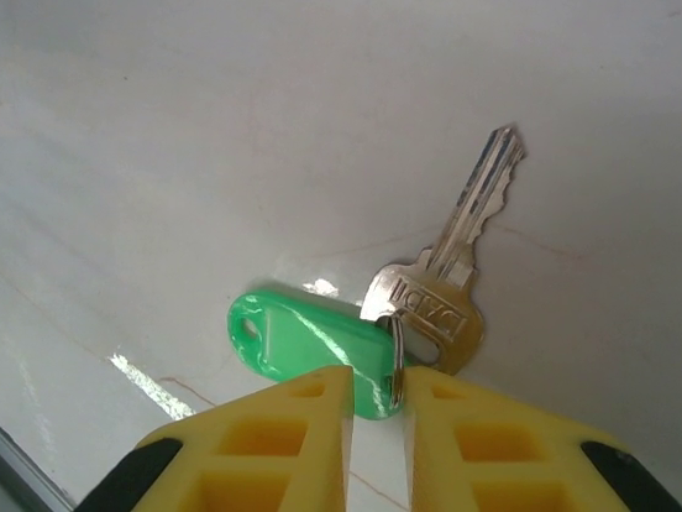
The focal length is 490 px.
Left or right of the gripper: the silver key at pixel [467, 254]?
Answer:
right
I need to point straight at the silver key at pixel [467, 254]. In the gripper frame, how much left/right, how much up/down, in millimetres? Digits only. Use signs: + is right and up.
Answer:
17, 23
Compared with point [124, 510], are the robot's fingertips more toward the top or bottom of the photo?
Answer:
top
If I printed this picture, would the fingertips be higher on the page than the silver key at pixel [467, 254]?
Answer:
no
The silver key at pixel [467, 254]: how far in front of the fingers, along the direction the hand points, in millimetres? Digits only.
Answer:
12
